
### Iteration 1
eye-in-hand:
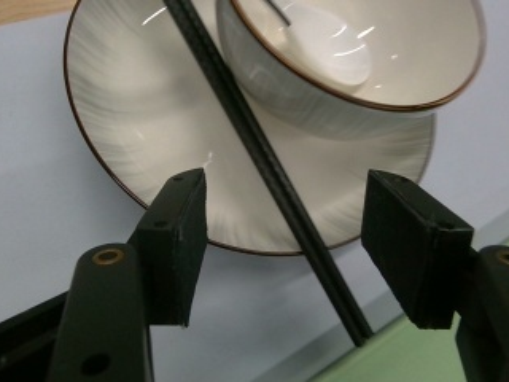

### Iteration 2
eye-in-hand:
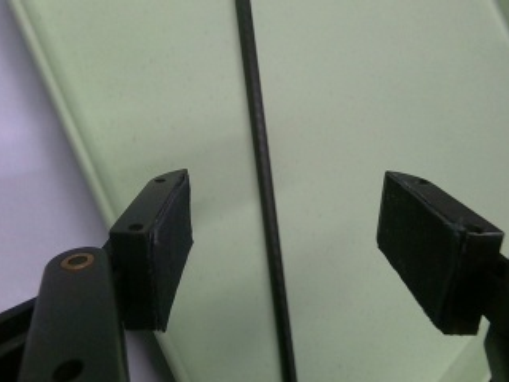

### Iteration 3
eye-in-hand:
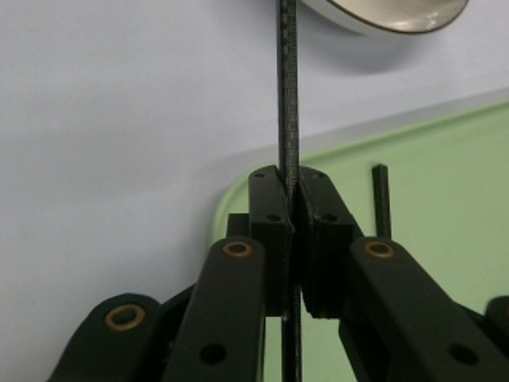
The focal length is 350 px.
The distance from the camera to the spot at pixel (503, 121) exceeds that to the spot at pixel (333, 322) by 92 millimeters.
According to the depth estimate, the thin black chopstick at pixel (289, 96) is 98 millimeters from the camera.
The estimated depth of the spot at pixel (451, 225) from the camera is 209 millimeters.
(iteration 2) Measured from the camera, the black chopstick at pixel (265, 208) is 141 millimeters away.
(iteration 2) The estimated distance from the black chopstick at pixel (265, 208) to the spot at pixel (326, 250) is 36 millimeters.
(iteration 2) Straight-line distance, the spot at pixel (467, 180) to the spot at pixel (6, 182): 244 millimeters.
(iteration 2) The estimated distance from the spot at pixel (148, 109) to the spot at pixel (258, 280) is 77 millimeters.
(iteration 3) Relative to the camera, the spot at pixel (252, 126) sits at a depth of 168 millimeters.
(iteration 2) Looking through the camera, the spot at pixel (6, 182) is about 104 millimeters away.
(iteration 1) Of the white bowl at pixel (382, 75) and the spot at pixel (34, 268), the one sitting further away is the white bowl at pixel (382, 75).
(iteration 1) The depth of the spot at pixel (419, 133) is 179 millimeters.
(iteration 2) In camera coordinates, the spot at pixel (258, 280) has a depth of 133 millimeters.
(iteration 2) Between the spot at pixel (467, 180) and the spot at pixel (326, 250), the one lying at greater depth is the spot at pixel (467, 180).
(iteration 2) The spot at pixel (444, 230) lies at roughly 73 millimeters from the camera.
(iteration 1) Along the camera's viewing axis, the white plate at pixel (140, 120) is 165 millimeters out.
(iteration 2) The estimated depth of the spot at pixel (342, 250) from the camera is 158 millimeters.
